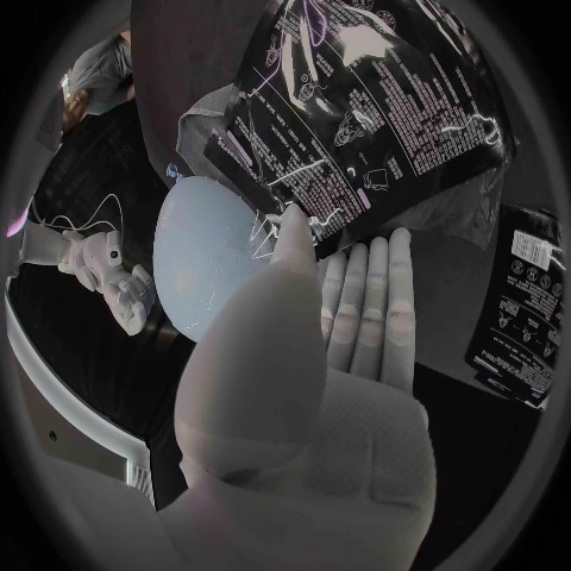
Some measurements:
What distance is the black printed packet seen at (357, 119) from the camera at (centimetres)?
6.3 cm

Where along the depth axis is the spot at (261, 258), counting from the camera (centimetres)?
16.8 cm

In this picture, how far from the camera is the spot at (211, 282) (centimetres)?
15.6 cm

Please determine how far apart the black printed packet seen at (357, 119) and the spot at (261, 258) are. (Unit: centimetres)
13.3 cm

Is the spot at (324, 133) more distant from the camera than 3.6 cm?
yes

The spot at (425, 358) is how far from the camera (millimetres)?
183 mm

